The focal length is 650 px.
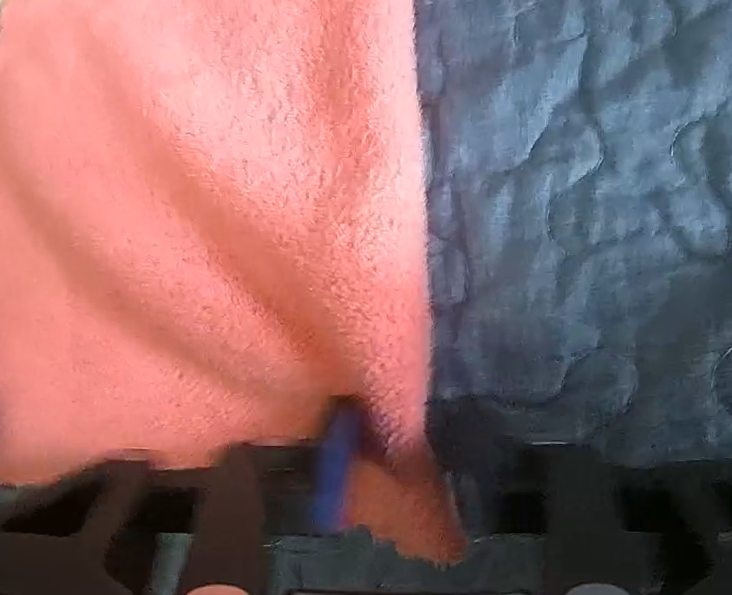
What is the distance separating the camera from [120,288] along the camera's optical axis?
20.7 centimetres

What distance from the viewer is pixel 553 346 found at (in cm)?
15.3

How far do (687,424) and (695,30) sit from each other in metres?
0.107

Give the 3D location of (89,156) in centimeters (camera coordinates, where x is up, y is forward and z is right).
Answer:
(5.4, 23.2, -10.9)

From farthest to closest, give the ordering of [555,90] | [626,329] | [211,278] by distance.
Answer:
[211,278]
[555,90]
[626,329]

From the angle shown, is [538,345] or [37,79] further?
[37,79]

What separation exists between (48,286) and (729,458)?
0.775 ft

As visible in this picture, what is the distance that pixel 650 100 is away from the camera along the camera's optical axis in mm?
153

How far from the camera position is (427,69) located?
0.188 metres

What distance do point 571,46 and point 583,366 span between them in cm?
9.1

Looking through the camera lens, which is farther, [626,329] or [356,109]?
[356,109]

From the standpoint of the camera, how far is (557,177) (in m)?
0.161

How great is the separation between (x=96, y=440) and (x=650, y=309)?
179 millimetres

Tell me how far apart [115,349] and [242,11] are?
127 millimetres

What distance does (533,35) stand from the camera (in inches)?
6.84

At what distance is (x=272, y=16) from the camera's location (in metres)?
0.206

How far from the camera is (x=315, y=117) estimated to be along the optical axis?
18.4 cm

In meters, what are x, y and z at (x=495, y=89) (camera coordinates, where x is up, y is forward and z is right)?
(0.059, 0.175, 0.037)

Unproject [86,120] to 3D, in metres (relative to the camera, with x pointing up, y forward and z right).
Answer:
(0.071, 0.241, -0.116)

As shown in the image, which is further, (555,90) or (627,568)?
(555,90)

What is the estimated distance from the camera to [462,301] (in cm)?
16.6

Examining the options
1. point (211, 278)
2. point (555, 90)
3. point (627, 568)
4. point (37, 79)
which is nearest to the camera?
point (627, 568)

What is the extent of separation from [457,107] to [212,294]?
0.297 feet
